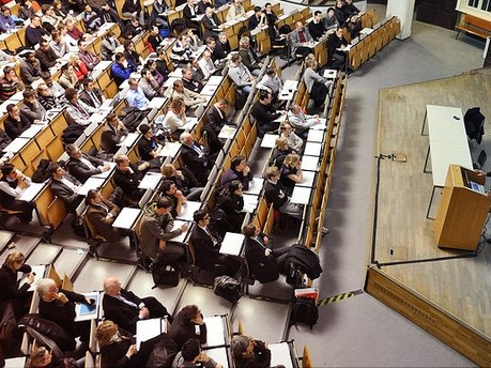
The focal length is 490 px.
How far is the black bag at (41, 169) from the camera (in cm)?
650.0
